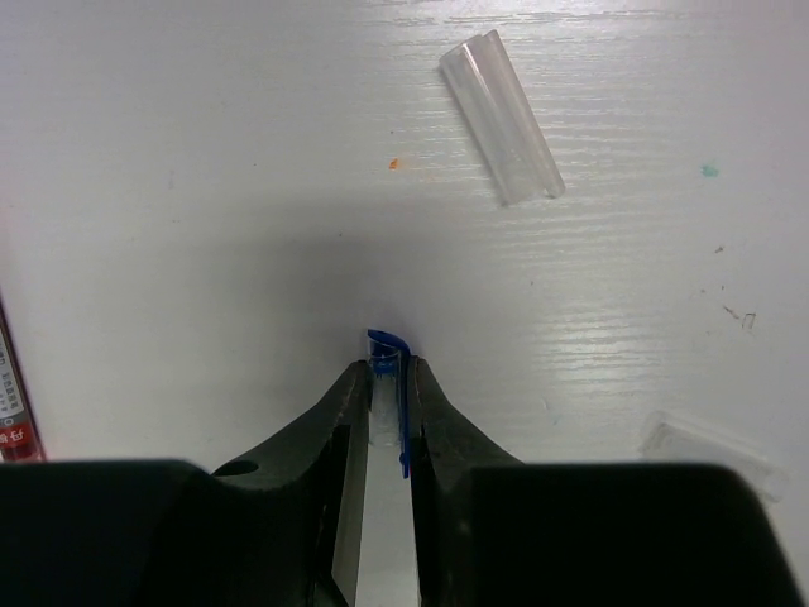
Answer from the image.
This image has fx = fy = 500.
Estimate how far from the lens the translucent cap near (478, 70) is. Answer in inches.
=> 4.8 in or so.
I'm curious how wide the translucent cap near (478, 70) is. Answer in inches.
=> 0.6 in, roughly.
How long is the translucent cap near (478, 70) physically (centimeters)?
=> Approximately 4.2 cm.
